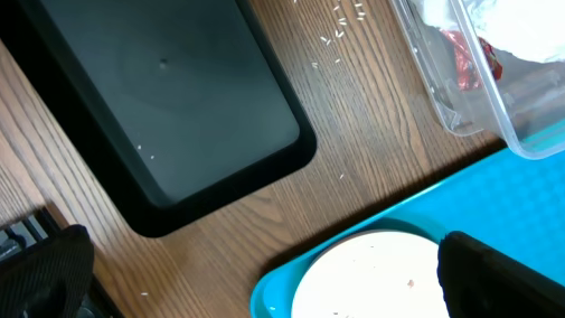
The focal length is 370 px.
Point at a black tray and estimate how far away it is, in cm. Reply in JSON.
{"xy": [130, 122], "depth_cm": 34.0}
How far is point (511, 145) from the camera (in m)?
0.253
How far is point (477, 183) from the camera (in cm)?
37.3
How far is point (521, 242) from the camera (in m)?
0.393
